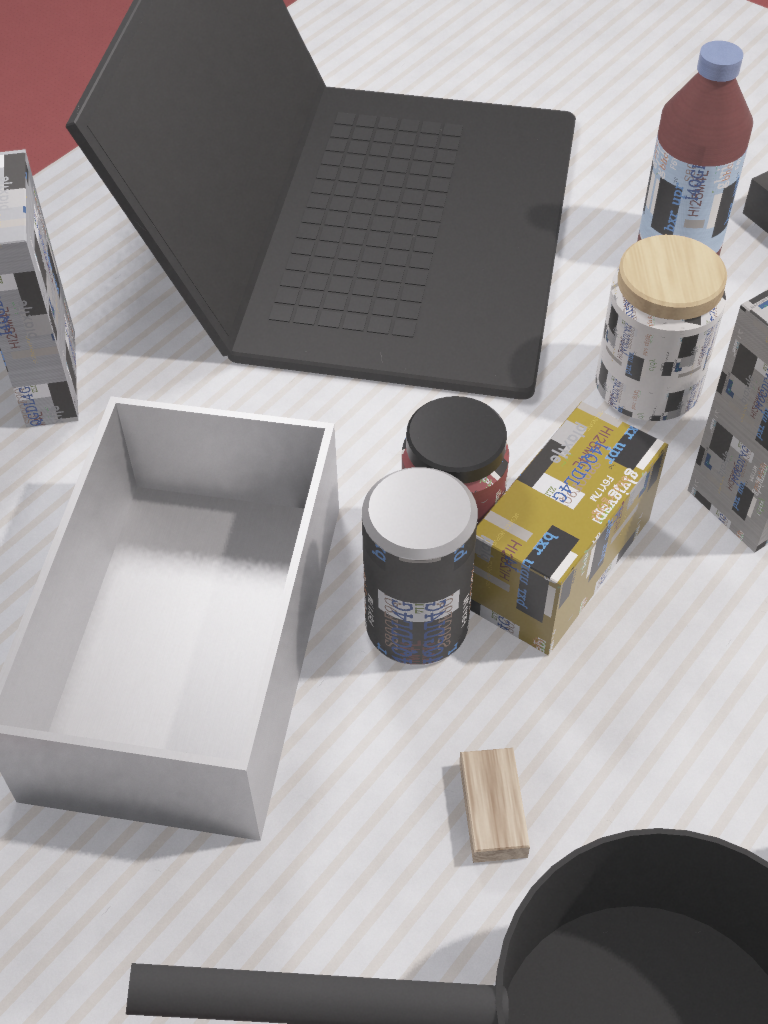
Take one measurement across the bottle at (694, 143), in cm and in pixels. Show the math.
Physical span: about 6.4 cm
Edge pixels: (657, 136), (745, 154)
Span in pixels = sqrt((745 - 657)^2 + (154 - 136)^2) = 90 px
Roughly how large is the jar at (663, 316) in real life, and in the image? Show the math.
Physical span: about 12.9 cm
Edge pixels: (645, 419), (678, 236)
Span in pixels = sqrt((678 - 645)^2 + (419 - 236)^2) = 186 px
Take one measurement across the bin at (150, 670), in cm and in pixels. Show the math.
Physical span: about 25.7 cm
Edge pixels: (116, 817), (213, 409)
Span in pixels = sqrt((213 - 116)^2 + (817 - 409)^2) = 419 px
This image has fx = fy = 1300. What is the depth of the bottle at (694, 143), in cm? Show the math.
Distance from the camera = focal length * physical span / span in pixels = 1300 * 6.4 / 90 = 92.4 cm
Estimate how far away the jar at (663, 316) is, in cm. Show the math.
Distance from the camera = focal length * physical span / span in pixels = 1300 * 12.9 / 186 = 90.2 cm
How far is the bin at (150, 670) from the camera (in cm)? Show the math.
Distance from the camera = focal length * physical span / span in pixels = 1300 * 25.7 / 419 = 79.7 cm
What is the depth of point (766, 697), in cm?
79.7
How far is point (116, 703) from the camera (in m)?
0.80
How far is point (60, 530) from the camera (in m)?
0.77
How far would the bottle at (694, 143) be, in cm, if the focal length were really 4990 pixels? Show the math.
Distance from the camera = focal length * physical span / span in pixels = 4990 * 6.4 / 90 = 354.8 cm
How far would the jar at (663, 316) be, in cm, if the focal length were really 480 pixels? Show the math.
Distance from the camera = focal length * physical span / span in pixels = 480 * 12.9 / 186 = 33.3 cm
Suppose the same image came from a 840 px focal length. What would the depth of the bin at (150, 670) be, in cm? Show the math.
Distance from the camera = focal length * physical span / span in pixels = 840 * 25.7 / 419 = 51.5 cm
